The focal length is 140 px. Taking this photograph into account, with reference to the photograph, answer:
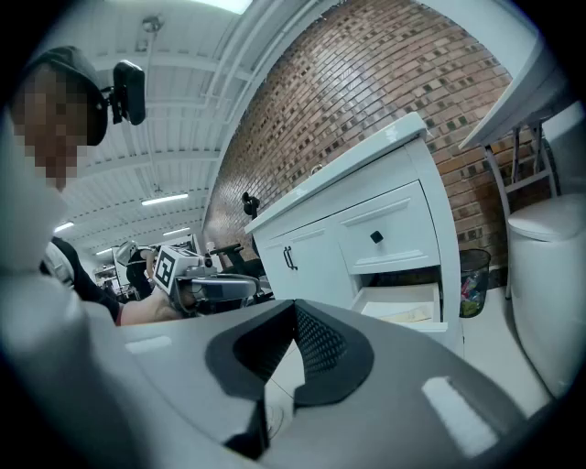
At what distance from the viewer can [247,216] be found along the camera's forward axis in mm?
2023

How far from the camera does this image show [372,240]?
38.3cm

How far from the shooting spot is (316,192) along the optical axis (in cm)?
48.4

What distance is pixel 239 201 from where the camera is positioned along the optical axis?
2.140 meters

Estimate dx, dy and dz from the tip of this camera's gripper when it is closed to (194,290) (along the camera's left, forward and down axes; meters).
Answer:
(0.147, 0.071, 0.037)

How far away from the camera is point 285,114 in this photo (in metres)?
1.047

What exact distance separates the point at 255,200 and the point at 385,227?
1.148 meters

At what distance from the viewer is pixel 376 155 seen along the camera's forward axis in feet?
0.976

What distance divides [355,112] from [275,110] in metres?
0.882

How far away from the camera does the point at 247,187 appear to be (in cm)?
183.1

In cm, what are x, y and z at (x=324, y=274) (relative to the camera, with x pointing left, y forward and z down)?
(-12.6, 55.6, 17.3)

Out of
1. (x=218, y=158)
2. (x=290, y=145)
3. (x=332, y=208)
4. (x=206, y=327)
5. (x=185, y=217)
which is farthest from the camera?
(x=185, y=217)

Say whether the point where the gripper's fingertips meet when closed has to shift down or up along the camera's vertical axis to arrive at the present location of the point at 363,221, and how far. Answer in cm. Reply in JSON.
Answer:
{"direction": "up", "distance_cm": 8.8}

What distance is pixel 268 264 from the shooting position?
0.890 m

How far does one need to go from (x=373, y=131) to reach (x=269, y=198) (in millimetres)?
1158

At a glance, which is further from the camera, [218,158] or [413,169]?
[218,158]

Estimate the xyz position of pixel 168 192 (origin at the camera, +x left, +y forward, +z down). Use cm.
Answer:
(370.7, 314.8, -117.7)

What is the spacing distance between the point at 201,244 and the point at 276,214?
4.819m

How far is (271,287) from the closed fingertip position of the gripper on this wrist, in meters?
0.925

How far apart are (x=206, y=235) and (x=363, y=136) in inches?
196.54

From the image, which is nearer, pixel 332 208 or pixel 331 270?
pixel 332 208

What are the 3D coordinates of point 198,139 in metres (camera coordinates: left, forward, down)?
(1.866, 2.069, -1.812)

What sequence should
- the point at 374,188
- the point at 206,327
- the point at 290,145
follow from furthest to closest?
the point at 290,145, the point at 374,188, the point at 206,327

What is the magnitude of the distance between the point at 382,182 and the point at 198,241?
5.290 meters

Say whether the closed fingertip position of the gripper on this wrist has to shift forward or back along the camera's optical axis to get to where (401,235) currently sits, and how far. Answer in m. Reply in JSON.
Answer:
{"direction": "forward", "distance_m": 0.211}

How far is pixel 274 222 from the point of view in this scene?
28.67 inches

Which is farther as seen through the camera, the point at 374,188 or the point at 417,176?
the point at 374,188
